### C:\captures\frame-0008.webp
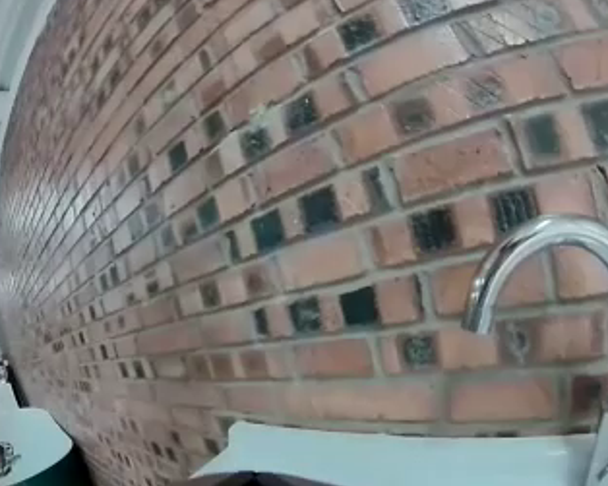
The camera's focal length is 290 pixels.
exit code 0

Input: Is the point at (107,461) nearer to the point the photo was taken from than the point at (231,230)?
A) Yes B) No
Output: B
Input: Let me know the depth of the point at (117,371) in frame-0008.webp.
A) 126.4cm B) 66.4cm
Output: B
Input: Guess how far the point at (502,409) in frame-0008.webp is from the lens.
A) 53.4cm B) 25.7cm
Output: B
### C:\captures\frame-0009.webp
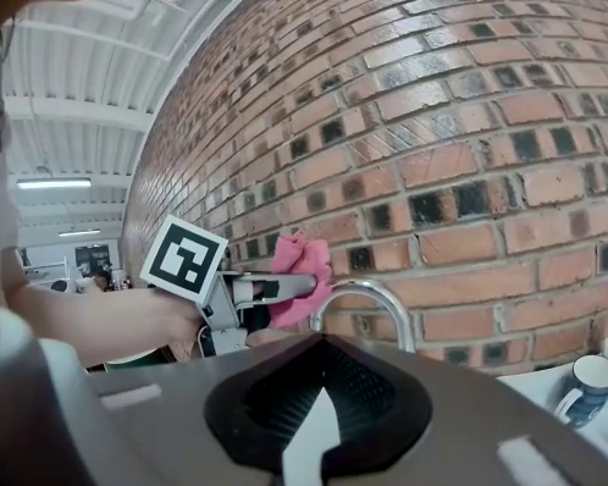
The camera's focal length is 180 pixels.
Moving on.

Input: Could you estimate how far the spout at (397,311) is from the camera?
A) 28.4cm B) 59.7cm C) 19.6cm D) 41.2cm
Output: C
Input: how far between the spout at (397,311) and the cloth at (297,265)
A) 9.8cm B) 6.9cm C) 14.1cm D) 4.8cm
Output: C
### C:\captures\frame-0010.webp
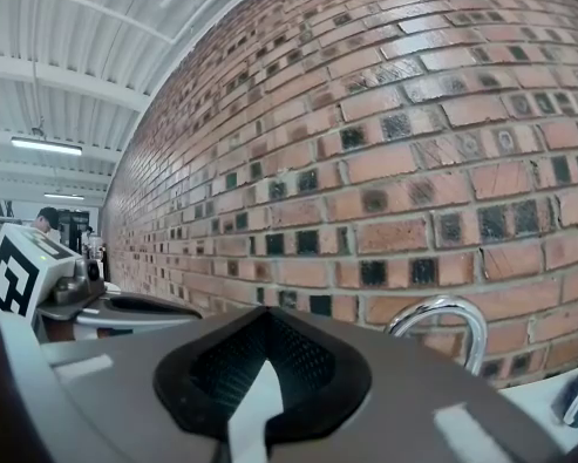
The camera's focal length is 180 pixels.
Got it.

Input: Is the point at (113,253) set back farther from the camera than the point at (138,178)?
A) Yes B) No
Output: A
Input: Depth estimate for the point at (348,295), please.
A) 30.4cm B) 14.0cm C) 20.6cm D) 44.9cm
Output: A
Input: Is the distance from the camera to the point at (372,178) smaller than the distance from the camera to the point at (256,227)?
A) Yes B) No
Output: A
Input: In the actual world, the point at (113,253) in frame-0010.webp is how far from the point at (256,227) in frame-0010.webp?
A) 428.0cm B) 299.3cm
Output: B
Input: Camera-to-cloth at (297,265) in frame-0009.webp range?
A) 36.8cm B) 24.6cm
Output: B
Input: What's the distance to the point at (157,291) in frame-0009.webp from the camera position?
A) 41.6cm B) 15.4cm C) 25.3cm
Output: B
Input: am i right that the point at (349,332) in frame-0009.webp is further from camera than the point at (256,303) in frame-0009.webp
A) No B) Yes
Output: B
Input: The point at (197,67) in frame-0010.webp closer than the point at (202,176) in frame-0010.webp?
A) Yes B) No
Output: B
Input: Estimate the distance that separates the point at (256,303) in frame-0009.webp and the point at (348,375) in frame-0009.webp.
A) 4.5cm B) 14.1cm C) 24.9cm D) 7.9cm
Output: B
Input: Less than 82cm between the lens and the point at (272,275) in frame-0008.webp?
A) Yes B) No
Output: A
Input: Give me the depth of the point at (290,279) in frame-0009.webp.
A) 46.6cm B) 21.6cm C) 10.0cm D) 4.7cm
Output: B
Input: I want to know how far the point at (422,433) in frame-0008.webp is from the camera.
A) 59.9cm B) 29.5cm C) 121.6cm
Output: B
